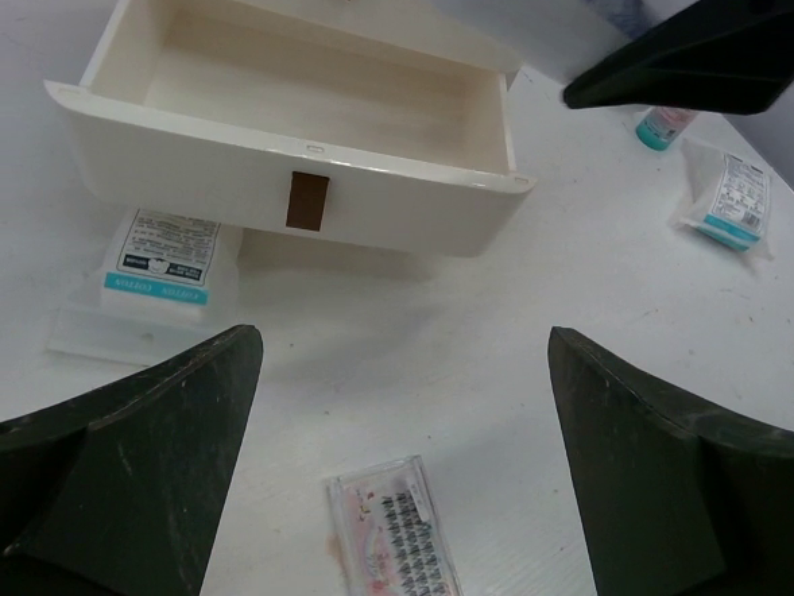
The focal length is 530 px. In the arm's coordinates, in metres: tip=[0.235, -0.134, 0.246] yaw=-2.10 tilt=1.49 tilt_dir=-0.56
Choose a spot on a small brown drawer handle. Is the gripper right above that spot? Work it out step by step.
Small brown drawer handle: pixel (306, 202)
Where the gripper would land: (305, 502)
Offset right in the image: about -0.031 m
Offset up in the image: about 0.134 m
Image right, in the arm's axes = (cos(yaw), sin(yaw)) = (cos(-2.10), sin(-2.10)) = (-0.505, -0.863)
Image up, in the arm's axes = (-sin(yaw), cos(yaw)) = (0.863, -0.505)
Move = offset right * image right + offset up * image up = -0.031 * (-0.505, -0.863) + 0.134 * (0.863, -0.505) = (0.131, -0.041) m
New position = tip + move = (0.235, -0.134) + (0.131, -0.041) = (0.366, -0.175) m
Distance to move = sqrt(0.131^2 + (-0.041)^2) = 0.137 m
Lined up (within 0.02 m)? 0.137 >= 0.02, so no
